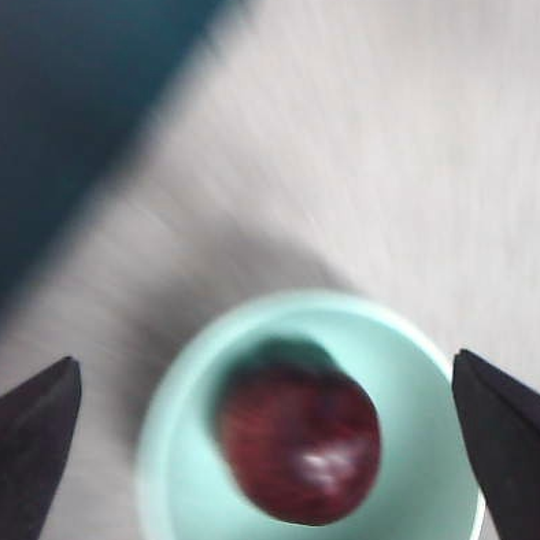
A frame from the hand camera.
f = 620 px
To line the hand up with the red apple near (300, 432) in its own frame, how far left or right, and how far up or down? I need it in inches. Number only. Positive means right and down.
[+0.4, +2.8]

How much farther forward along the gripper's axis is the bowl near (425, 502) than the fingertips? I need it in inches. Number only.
3.4

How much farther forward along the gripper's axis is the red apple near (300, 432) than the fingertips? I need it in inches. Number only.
2.8

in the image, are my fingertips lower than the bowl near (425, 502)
no

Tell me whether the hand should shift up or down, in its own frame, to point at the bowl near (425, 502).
down

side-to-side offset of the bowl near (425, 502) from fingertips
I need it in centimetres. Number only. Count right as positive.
+6.0

